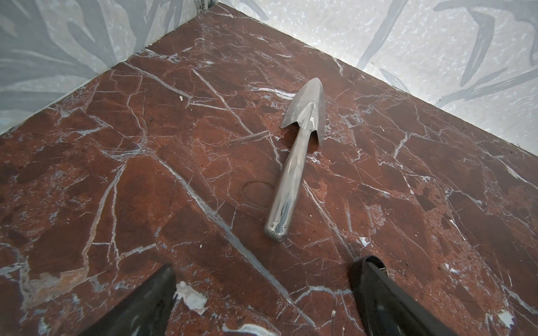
Compute the x-y correction (gripper frame, no approach) needed to point the gripper at the trowel seen at column 305, row 112.
Answer: Right by 2.2 in, up by 1.3 in.
How far forward is the trowel seen at column 305, row 112, measured from the fingertips along where the gripper points?
Answer: 8.0 in.
